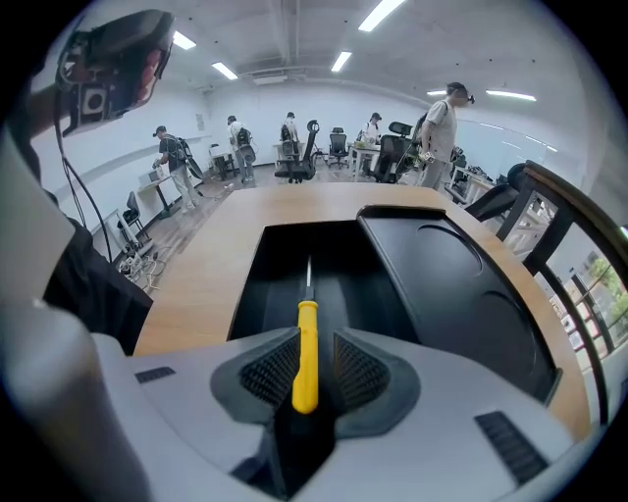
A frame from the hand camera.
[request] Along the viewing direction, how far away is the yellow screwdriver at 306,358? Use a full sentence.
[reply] The distance between the lens and the yellow screwdriver at 306,358 is 4.2 in.
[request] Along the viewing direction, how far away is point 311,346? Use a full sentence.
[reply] The distance between the lens and point 311,346 is 4.4 in.
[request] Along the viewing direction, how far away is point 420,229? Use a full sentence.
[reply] The distance between the lens and point 420,229 is 5.9 in.
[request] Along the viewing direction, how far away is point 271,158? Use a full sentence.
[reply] The distance between the lens and point 271,158 is 165.4 in.
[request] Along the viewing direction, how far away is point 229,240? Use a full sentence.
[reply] The distance between the lens and point 229,240 is 10.1 in.
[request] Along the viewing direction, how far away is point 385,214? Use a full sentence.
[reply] The distance between the lens and point 385,214 is 6.6 in.
